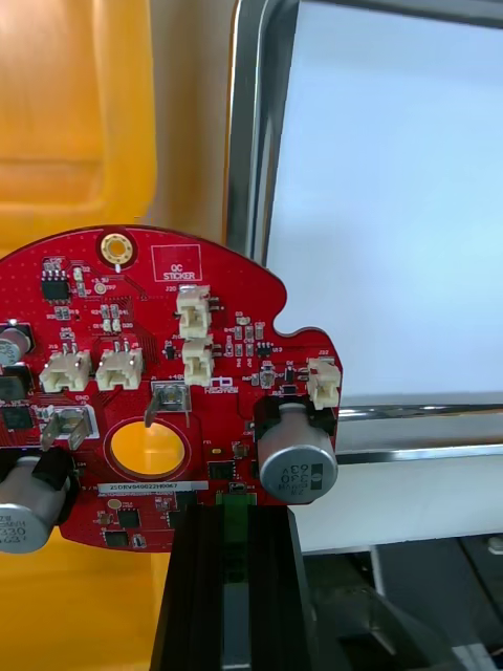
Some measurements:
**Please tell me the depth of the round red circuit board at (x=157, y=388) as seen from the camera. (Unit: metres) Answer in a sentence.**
It's about 0.095 meters away.

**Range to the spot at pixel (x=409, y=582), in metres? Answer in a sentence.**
I'd say 0.610 meters.

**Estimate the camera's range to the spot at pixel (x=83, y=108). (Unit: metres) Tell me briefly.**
0.176 meters or so.

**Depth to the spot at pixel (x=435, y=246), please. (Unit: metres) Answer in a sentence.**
That's 0.230 meters.

